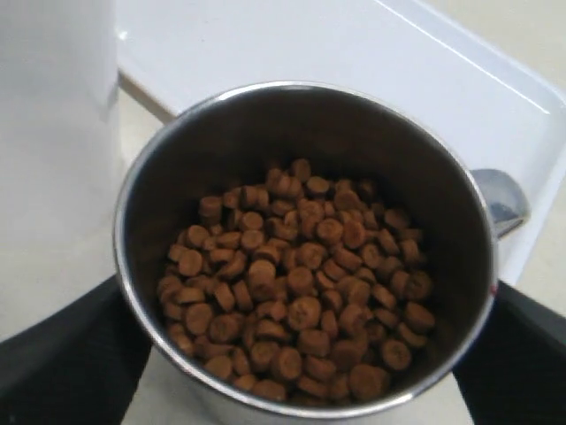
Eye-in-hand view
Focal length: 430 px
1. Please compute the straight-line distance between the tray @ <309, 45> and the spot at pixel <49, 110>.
179 mm
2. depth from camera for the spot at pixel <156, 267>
117 mm
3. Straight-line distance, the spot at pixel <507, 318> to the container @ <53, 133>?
131 mm
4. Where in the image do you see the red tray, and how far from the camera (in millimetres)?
red tray not found
